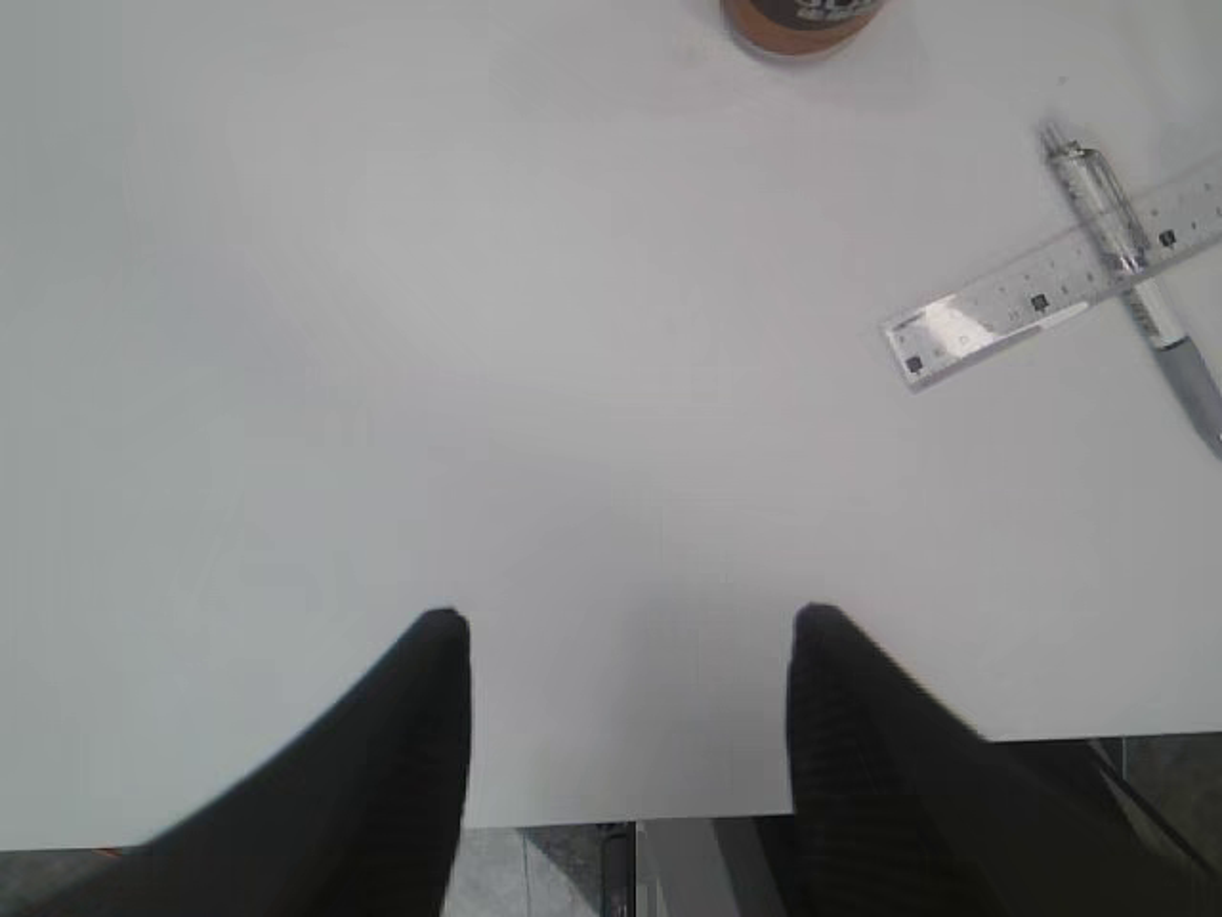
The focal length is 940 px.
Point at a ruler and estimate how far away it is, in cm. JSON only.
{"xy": [1051, 285], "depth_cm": 35.1}
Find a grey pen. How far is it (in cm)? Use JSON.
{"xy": [1089, 180], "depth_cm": 34.6}
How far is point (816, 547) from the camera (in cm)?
35.8
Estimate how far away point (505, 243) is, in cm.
34.8
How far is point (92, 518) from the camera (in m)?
0.349
